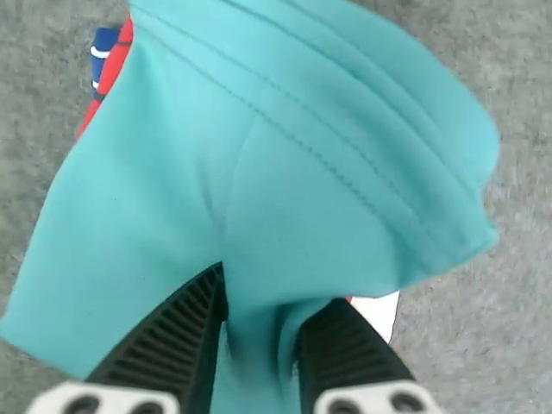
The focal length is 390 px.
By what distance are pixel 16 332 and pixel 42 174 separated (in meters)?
0.09

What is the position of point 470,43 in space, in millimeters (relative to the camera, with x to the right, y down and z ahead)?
(116, -102, 244)

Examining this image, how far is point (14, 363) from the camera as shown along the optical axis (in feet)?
0.68

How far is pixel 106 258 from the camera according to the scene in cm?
14.0

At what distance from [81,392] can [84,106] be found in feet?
0.55

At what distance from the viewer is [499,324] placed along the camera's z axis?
0.28m

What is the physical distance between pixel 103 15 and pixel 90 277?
135 mm

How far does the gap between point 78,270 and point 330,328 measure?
95 mm

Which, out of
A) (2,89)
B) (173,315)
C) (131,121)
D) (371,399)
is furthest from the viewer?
(2,89)

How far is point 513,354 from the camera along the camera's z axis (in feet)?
0.94

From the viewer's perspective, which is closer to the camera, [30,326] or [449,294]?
[30,326]

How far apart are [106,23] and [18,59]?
46 millimetres

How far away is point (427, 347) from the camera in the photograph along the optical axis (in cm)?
27.1

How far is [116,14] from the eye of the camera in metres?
0.20

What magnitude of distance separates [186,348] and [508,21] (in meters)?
0.27

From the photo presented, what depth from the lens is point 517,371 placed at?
0.955 ft

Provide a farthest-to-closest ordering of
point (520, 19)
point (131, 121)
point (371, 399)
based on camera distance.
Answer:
1. point (520, 19)
2. point (131, 121)
3. point (371, 399)

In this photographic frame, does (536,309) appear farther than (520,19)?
Yes

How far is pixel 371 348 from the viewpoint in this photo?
0.09 metres

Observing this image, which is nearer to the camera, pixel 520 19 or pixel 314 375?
pixel 314 375

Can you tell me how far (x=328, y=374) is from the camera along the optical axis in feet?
0.28

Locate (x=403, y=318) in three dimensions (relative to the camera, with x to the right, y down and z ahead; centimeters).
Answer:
(8.0, 7.5, 26.4)

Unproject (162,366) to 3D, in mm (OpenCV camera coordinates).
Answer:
(-26, 34, 85)
